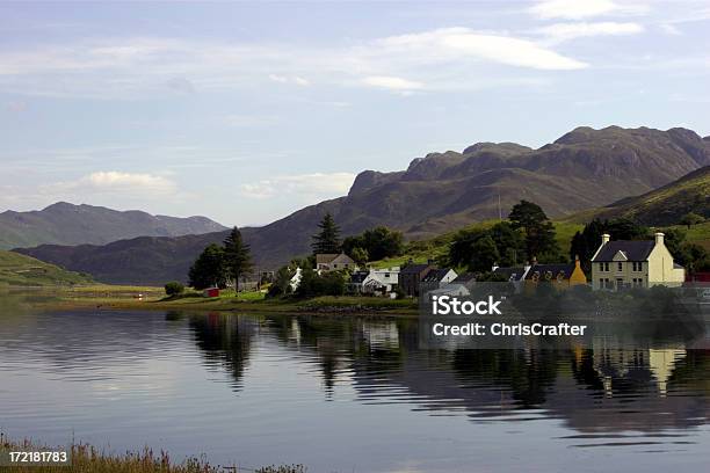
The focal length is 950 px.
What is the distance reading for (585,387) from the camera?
68188mm

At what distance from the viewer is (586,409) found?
57.8 meters

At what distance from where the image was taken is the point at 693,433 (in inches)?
1978

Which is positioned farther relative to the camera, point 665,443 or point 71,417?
point 71,417

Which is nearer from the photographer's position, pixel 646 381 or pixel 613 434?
pixel 613 434

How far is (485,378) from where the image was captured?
74.5m

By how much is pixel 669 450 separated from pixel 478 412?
1385 cm

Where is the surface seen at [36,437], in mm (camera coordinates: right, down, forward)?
(-16490, 10423, 49250)

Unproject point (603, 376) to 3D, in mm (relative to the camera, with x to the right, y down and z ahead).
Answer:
(19738, 11088, 75438)

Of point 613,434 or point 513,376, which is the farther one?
point 513,376

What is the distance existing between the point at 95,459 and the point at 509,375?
151 ft

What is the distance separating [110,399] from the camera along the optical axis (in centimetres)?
6444

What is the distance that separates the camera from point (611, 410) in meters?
57.2

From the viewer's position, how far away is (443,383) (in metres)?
72.3

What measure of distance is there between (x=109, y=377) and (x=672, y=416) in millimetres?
44730

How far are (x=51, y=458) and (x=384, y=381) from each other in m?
40.3

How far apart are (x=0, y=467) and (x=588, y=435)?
28993 mm

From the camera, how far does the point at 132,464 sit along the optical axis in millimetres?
36750

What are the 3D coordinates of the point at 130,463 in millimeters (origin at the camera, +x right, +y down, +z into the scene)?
(-8740, 8831, 37031)

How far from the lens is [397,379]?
247ft

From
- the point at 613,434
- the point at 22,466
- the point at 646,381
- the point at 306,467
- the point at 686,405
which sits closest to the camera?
the point at 22,466

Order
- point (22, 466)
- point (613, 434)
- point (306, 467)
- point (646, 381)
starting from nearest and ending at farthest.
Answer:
point (22, 466) < point (306, 467) < point (613, 434) < point (646, 381)

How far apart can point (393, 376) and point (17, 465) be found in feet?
148
